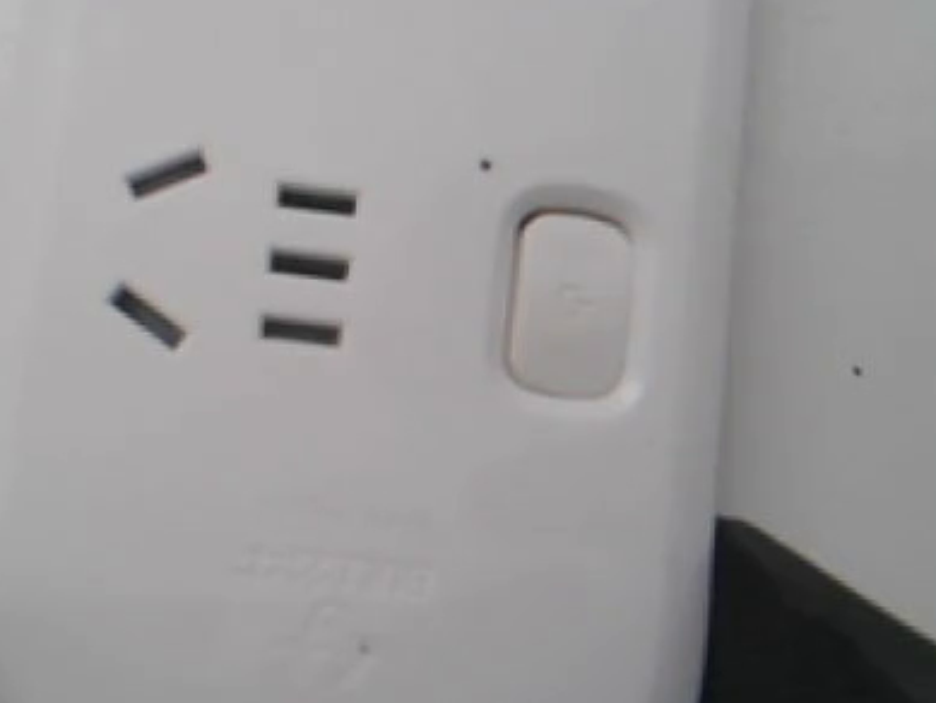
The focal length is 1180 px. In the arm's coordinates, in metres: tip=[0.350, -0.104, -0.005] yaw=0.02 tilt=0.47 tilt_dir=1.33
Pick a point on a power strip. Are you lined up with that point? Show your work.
Power strip: at (342, 420)
Where the gripper would land: (329, 657)
Gap right in the picture ≈ -0.002 m
Gap up in the picture ≈ 0.023 m
Picture right, in the arm's axes = (cos(yaw), sin(yaw)) = (cos(0.02), sin(0.02)) = (1.000, 0.020)
Picture up, in the arm's axes = (-sin(yaw), cos(yaw)) = (-0.020, 1.000)
Move = gap right × picture right + gap up × picture up = -0.002 × (1.000, 0.020) + 0.023 × (-0.020, 1.000) = (-0.002, 0.023) m
Goal = tip + move = (0.350, -0.104) + (-0.002, 0.023) = (0.348, -0.081) m
Distance to move = √((-0.002)² + 0.023²) = 0.023 m
Lined up (within 0.02 m)? 0.023 ≥ 0.02, so no
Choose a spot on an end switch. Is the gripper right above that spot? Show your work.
End switch: at (571, 299)
Where the gripper would land: (329, 657)
Gap right in the picture ≈ 0.020 m
Gap up in the picture ≈ 0.035 m
Picture right, in the arm's axes = (cos(yaw), sin(yaw)) = (cos(0.02), sin(0.02)) = (1.000, 0.020)
Picture up, in the arm's axes = (-sin(yaw), cos(yaw)) = (-0.020, 1.000)
Move = gap right × picture right + gap up × picture up = 0.020 × (1.000, 0.020) + 0.035 × (-0.020, 1.000) = (0.019, 0.035) m
Goal = tip + move = (0.350, -0.104) + (0.019, 0.035) = (0.369, -0.069) m
Distance to move = √(0.019² + 0.035²) = 0.040 m
Lined up (within 0.02 m)? 0.040 ≥ 0.02, so no
